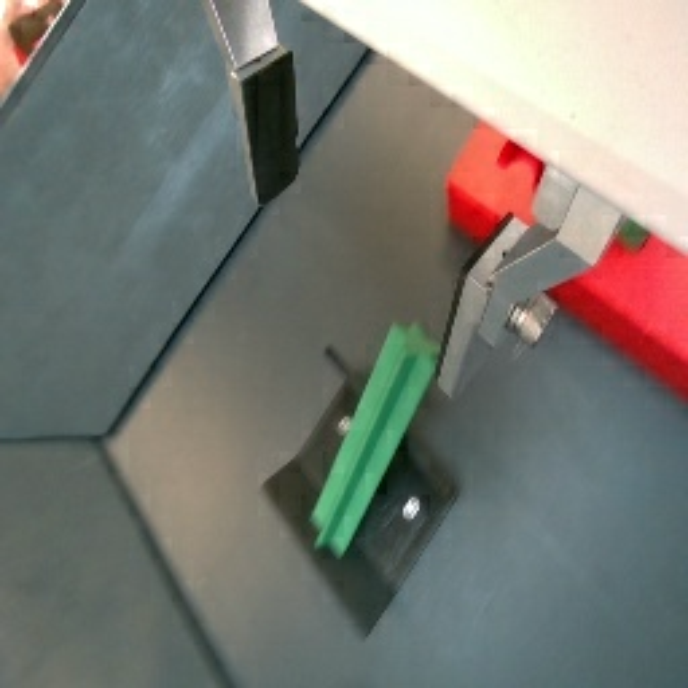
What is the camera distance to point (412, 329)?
0.891ft

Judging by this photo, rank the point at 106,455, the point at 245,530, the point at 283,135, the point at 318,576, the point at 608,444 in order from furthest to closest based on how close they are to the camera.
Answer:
the point at 106,455 → the point at 245,530 → the point at 318,576 → the point at 608,444 → the point at 283,135

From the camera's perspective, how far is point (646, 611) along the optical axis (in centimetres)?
29.0

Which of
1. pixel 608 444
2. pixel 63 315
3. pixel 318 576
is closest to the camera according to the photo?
pixel 608 444

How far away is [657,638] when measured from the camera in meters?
0.285

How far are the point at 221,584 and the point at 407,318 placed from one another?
24.9 centimetres

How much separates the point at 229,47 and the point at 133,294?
0.338 m

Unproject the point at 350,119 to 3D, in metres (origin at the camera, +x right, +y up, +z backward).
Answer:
(0.015, 0.176, -0.437)

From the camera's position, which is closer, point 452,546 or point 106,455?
point 452,546

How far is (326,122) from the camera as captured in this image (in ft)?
1.461

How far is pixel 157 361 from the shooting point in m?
0.449

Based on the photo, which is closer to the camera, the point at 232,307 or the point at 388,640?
the point at 388,640

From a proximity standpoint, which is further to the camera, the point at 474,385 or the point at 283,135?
the point at 474,385

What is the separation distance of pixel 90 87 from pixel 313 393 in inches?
11.62

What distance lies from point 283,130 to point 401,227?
0.259 meters

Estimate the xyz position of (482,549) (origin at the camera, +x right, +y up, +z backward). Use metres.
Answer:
(0.114, -0.121, -0.326)

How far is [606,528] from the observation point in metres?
0.306

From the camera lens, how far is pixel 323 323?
15.80 inches

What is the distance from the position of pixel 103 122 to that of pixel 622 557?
51.2 cm

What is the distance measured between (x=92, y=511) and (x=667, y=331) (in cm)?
49.3

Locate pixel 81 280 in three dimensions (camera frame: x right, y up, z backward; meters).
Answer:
(-0.250, 0.047, -0.409)

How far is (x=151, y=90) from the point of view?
1.296 ft

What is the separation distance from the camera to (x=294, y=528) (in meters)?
0.335
